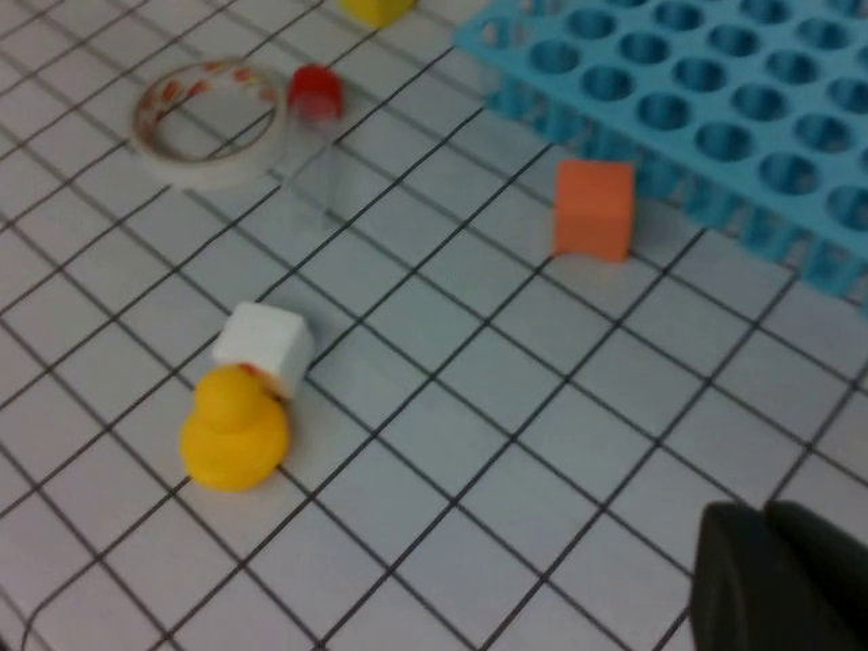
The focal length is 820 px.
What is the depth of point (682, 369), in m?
0.377
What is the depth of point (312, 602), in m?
0.335
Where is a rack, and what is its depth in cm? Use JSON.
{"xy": [685, 83], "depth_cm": 44.7}
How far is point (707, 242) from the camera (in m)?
0.420
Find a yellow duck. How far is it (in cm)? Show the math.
Location: (236, 431)
Edges: (218, 488), (256, 375)
Size in the image = √((256 − 218)² + (488 − 375)²) = 119 px
Real size ≈ 5.2 cm
Depth = focal length × real size / size in the image = 820 × 5.2 / 119 = 35.8 cm
